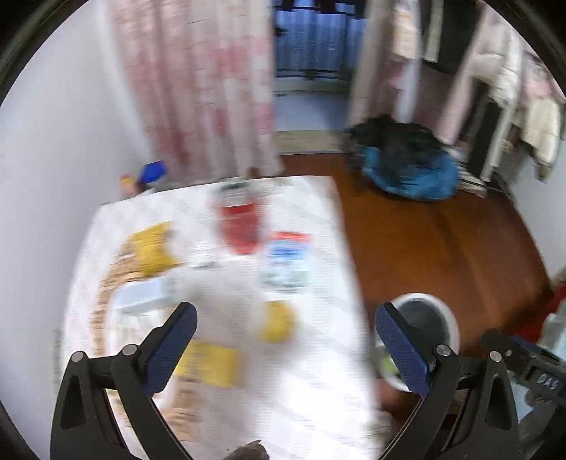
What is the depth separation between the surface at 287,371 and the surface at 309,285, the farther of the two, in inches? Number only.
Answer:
2.6
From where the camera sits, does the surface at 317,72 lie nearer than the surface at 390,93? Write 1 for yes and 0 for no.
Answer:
0
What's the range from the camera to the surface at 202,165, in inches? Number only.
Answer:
34.8
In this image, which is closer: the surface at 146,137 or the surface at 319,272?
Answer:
surface at 319,272
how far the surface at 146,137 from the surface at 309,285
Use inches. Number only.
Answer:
45.7
